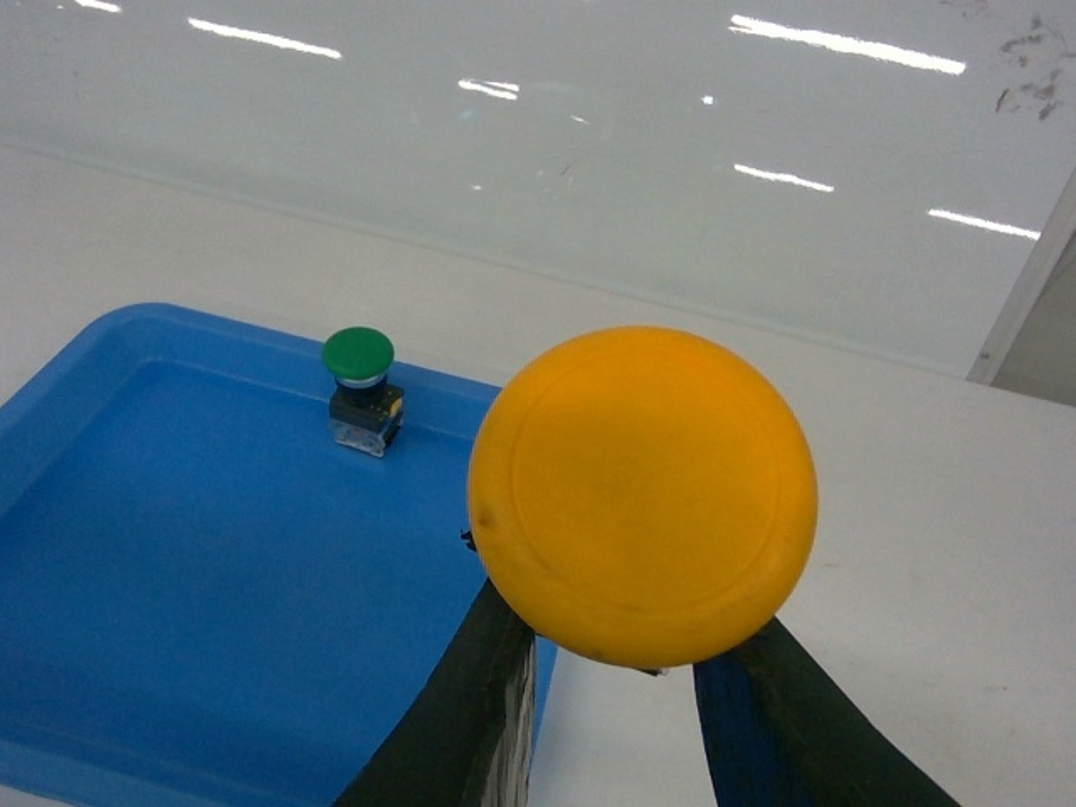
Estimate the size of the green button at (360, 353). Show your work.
Real size: about 3.7 cm
Endpoints: (323, 353), (394, 353)
Size in pixels = 394 - 323 = 71 px
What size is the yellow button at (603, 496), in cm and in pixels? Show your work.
Real size: about 3.7 cm
Endpoints: (469, 496), (816, 496)
Size in pixels = 816 - 469 = 347 px
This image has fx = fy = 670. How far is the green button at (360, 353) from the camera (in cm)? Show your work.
Distance = focal length * real size / size in pixels = 670 * 3.7 / 71 = 34.9 cm
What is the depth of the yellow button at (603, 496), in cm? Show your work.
Distance = focal length * real size / size in pixels = 670 * 3.7 / 347 = 7.1 cm
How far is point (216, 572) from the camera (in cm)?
34.8
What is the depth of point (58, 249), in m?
0.500
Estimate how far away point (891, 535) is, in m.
0.420
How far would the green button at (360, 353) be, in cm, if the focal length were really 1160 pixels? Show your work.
Distance = focal length * real size / size in pixels = 1160 * 3.7 / 71 = 60.5 cm
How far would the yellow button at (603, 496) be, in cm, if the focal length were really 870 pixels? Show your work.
Distance = focal length * real size / size in pixels = 870 * 3.7 / 347 = 9.3 cm
